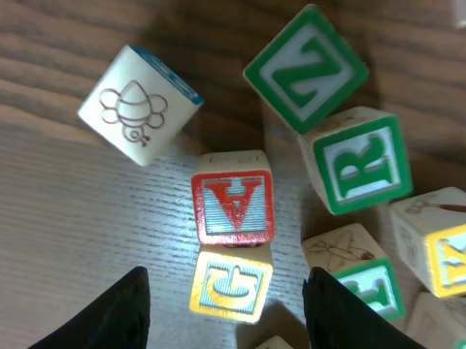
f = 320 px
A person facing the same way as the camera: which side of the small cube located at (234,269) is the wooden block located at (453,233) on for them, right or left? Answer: right
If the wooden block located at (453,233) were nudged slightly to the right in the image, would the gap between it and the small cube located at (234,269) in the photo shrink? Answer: no
